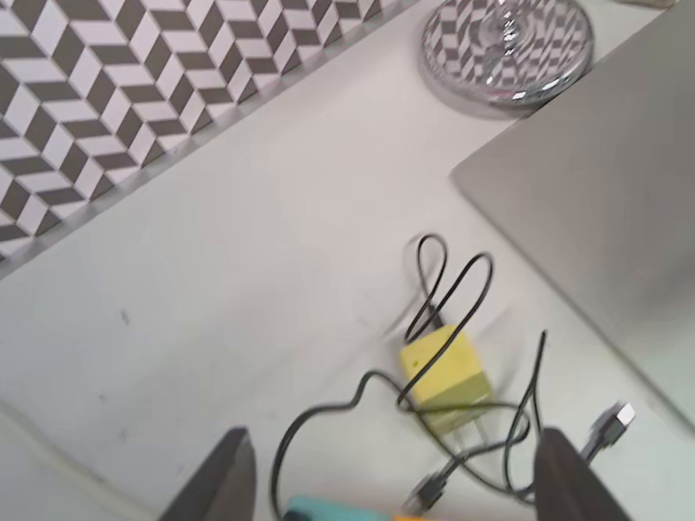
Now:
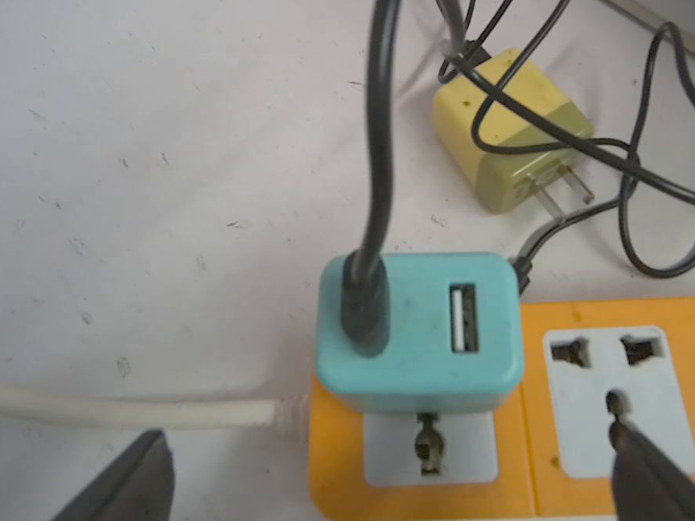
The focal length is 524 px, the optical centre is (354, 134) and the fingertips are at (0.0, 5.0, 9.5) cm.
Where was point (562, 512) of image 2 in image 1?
out of view
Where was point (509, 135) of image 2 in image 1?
[427, 398]
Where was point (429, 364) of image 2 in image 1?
out of view
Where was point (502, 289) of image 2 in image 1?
out of view
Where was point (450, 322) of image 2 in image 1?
out of view
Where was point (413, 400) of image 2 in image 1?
out of view
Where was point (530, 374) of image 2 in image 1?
out of view
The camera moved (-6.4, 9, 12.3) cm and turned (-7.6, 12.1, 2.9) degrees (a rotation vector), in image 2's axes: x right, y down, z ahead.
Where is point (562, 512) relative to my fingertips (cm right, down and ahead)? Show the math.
Same point in image 1: out of view, so can't triangulate
Depth by eye ≈ 12.8 cm
Right of the camera ≈ 5.0 cm
Down from the camera ≈ 8.6 cm
Offset = (right, down, depth) − fingertips = (5.0, 8.6, 12.8) − (0.0, 5.0, 9.5) = (5.0, 3.6, 3.3) cm
Between the fingers? no
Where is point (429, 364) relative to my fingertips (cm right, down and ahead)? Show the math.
Same point in image 1: out of view, so can't triangulate
Depth by eye ≈ 10.9 cm
Right of the camera ≈ 1.5 cm
Down from the camera ≈ 4.5 cm
Offset = (right, down, depth) − fingertips = (1.5, 4.5, 10.9) − (0.0, 5.0, 9.5) = (1.5, -0.5, 1.4) cm
Between the fingers? maybe
